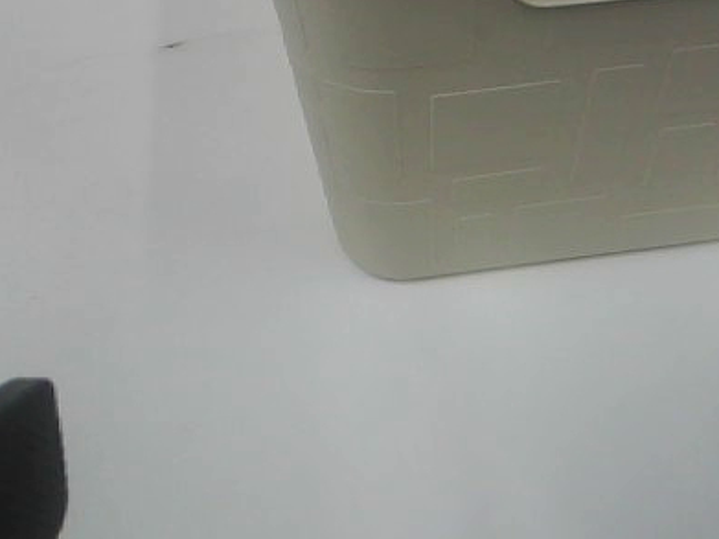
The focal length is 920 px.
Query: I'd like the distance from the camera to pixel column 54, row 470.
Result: about 12.1 cm
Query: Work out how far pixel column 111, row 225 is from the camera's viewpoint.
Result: about 47.1 cm
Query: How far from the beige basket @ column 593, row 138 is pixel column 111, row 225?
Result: about 24.9 cm
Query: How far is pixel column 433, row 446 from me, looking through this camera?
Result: about 39.1 cm
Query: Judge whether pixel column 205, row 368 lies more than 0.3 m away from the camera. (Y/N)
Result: Y
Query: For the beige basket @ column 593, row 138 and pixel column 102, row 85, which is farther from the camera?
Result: pixel column 102, row 85
